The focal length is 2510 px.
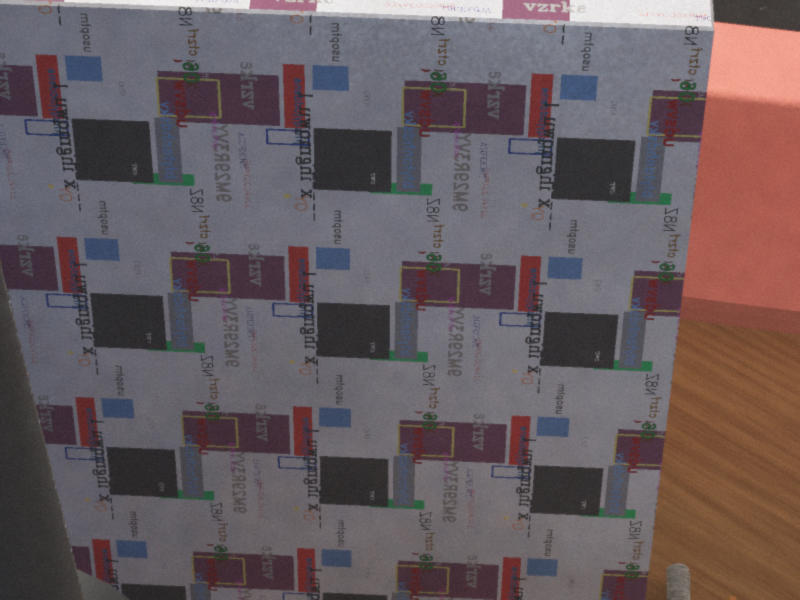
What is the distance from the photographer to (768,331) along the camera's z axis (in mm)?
939

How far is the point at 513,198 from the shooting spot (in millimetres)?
672

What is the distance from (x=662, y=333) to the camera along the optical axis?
0.70m

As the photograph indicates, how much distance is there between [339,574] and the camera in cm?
78.5

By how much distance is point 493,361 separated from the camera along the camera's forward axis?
2.347 feet

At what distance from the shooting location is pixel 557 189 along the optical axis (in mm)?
669

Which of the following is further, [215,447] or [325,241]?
[215,447]

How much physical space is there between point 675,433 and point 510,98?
0.28m

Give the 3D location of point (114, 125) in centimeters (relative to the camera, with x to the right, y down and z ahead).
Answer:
(-7.5, -4.6, 66.1)

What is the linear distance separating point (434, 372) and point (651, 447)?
70mm

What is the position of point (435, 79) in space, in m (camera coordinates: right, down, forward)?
(0.009, -0.057, 0.645)

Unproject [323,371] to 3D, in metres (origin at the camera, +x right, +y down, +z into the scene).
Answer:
(-0.022, 0.021, 0.722)

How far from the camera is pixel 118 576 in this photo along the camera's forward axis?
79.1cm

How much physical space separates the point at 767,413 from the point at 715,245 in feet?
0.26

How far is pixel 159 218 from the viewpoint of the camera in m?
0.68

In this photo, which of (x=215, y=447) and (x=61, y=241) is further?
(x=215, y=447)

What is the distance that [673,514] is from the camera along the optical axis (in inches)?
34.41

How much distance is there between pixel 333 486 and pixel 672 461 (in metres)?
0.18

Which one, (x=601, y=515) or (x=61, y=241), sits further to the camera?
(x=601, y=515)

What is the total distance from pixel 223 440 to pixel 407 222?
105mm

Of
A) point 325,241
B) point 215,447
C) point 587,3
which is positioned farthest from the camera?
point 215,447

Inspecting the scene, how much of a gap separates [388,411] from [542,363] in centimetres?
4.9

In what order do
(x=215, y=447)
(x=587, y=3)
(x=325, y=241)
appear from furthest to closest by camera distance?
1. (x=215, y=447)
2. (x=325, y=241)
3. (x=587, y=3)
